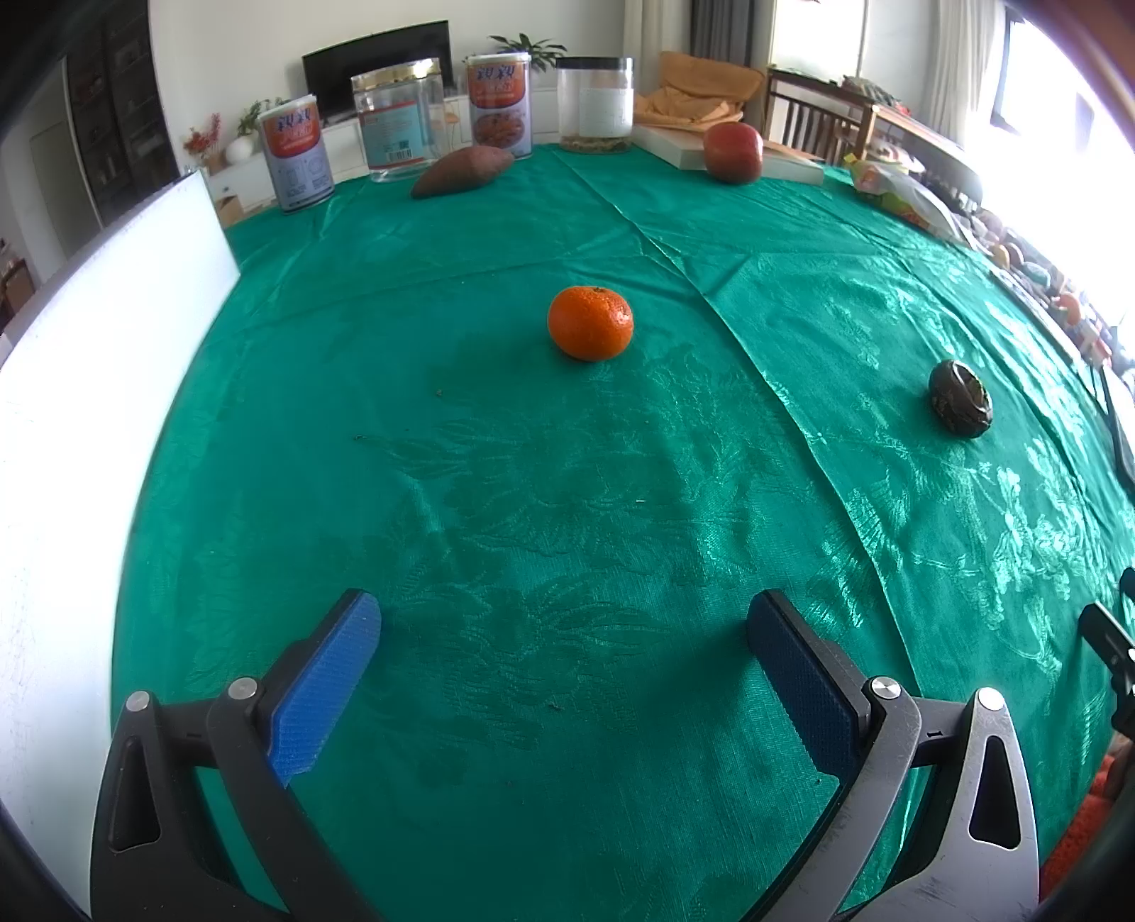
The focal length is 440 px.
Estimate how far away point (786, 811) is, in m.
0.077
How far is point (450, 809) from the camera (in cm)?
8.2
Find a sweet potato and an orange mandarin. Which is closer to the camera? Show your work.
Sweet potato: pixel (462, 171), depth ≈ 28.7 cm
Orange mandarin: pixel (590, 322), depth ≈ 15.4 cm
Depths: 15.4 < 28.7
Closer: orange mandarin
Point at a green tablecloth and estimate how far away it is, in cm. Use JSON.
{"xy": [567, 496], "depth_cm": 13.5}
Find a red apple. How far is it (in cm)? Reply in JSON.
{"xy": [733, 152], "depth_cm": 29.6}
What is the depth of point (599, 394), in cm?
16.0
